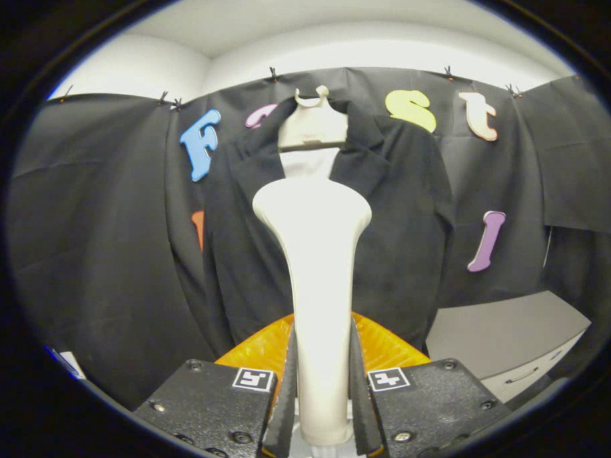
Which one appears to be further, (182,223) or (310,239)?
(182,223)

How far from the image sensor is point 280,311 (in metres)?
0.328

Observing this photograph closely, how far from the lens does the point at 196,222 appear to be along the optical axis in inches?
34.14

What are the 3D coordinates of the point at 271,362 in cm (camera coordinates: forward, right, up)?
(7.9, -1.7, -7.0)

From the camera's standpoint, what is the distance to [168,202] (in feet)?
2.847

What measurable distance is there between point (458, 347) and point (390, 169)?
1.410ft

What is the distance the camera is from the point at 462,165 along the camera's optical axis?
0.610 m

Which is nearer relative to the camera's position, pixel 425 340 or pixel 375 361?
pixel 375 361

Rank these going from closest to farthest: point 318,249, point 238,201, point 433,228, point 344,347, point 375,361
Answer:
point 375,361 < point 344,347 < point 318,249 < point 433,228 < point 238,201

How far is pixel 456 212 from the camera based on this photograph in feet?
2.136

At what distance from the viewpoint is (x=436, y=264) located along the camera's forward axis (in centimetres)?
28.0

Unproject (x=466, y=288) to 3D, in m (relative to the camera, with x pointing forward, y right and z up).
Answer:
(0.713, 0.703, -0.307)

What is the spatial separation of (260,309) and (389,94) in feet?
2.995

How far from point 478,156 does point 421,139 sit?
57.6 cm

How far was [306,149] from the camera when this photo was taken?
0.320m

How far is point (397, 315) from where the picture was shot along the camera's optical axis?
0.288m

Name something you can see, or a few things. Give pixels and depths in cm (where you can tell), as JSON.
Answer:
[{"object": "jacket", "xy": [400, 239], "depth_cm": 28.3}, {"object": "pale hanger", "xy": [313, 123]}, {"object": "garment steamer", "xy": [315, 253], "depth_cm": 12.8}]

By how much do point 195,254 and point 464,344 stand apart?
102.8 cm
